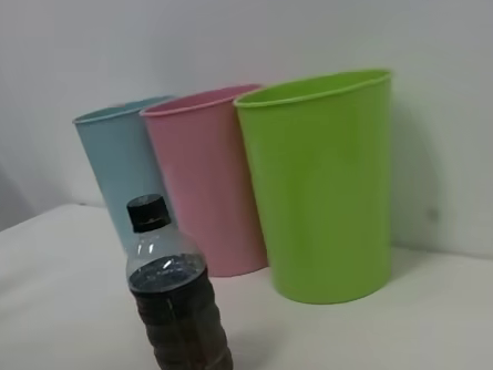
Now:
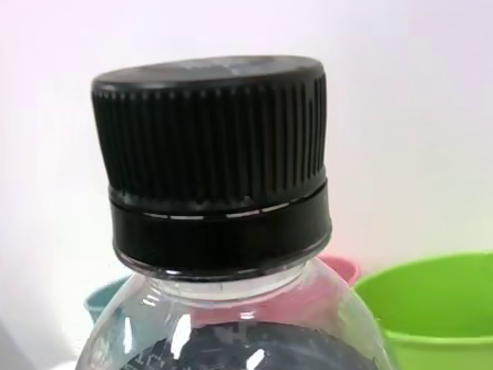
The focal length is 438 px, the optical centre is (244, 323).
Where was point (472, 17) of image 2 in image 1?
out of view
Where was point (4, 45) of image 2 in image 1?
out of view
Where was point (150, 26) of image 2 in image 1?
out of view
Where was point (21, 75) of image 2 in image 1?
out of view
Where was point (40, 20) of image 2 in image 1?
out of view
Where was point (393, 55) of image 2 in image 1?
out of view
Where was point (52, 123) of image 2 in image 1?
out of view
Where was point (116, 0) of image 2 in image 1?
out of view
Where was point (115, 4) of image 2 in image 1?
out of view
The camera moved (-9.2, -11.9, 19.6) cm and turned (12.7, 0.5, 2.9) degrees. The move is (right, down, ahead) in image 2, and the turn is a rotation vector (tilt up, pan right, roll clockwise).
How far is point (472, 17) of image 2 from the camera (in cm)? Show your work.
Same point in image 1: out of view, so can't triangulate
Estimated depth: about 30.9 cm
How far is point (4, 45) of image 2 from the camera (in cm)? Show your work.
Same point in image 1: out of view, so can't triangulate
Estimated depth: about 63.5 cm
